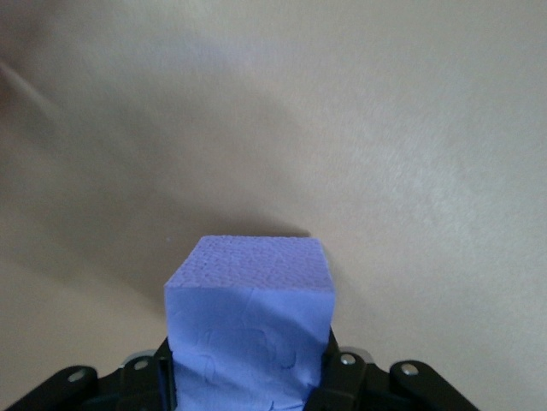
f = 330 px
### The surface at [215, 309] to the surface at [497, 370], how far?
1. 3.2 inches 2. 6.8 inches 3. 14.7 inches 4. 1.5 inches
2

### For this image, is the surface at [520, 206] less than 8.2 inches away from the camera?
1. No 2. Yes
2

### Tell me the distance from the camera to the surface at [497, 370].
1. 7.3 inches 2. 15.4 inches
1

### Which object, the surface at [125, 105] or the surface at [159, 378], has more distance to the camera?
1. the surface at [159, 378] 2. the surface at [125, 105]
2

### depth of the surface at [461, 299] relative to the surface at [215, 309], how much more
1. 3.7 inches 2. 2.5 inches
2

### What's the as-the-crow-flies distance from the surface at [162, 317] to the surface at [520, 206]?
1. 18.7 inches 2. 28.8 inches 3. 12.1 inches 4. 7.8 inches
4

### Camera-to-surface at [162, 317] range?
1. 15.6 inches 2. 33.7 inches 3. 7.3 inches 4. 72.6 inches
3

### How far is the surface at [461, 299] away from the surface at [159, 378]?
1. 12.8 inches 2. 6.1 inches
2

